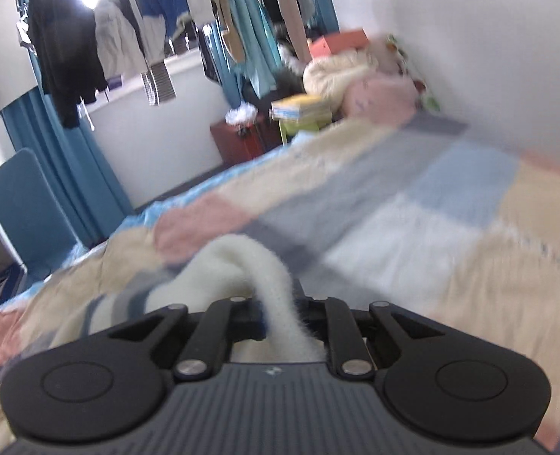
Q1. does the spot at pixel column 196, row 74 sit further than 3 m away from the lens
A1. no

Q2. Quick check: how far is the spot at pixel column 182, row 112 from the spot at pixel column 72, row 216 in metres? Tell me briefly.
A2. They're about 1.16 m apart.

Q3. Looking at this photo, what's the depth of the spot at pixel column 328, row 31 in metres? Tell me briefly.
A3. It's roughly 1.72 m from the lens.

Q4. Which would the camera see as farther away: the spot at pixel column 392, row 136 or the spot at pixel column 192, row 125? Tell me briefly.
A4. The spot at pixel column 192, row 125 is deeper.

